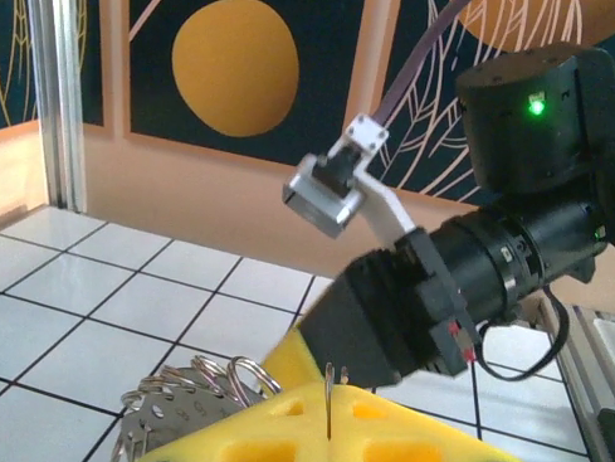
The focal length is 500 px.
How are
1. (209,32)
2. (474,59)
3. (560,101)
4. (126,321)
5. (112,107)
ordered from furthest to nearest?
1. (112,107)
2. (209,32)
3. (474,59)
4. (126,321)
5. (560,101)

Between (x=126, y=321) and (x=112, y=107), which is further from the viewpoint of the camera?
(x=112, y=107)

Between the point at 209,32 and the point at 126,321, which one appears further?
the point at 209,32

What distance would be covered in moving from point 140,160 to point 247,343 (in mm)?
371

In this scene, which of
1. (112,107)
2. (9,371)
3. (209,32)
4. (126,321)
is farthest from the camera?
(112,107)

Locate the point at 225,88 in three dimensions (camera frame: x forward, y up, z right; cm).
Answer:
(67.5, 19.2, -11.0)

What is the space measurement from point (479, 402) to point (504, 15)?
1.405ft

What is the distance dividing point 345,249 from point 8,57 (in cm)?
51.1

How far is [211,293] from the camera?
22.98 inches

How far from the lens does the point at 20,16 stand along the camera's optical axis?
2.100ft

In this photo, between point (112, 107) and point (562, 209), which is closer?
point (562, 209)

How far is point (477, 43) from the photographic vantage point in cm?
58.3

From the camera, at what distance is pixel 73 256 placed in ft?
2.011

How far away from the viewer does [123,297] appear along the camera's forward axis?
55.5 cm

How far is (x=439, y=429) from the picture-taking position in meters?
0.073

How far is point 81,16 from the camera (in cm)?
67.9

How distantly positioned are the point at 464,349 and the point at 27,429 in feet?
1.136

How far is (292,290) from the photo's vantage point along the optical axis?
0.616 meters

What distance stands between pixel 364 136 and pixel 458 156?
42.2cm

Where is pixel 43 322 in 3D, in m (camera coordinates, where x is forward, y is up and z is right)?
(0.498, -0.091, -0.263)

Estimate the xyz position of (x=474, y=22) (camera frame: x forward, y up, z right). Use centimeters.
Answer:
(57.5, 24.5, 19.6)

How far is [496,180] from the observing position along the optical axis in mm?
253

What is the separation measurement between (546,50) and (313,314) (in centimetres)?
17.9
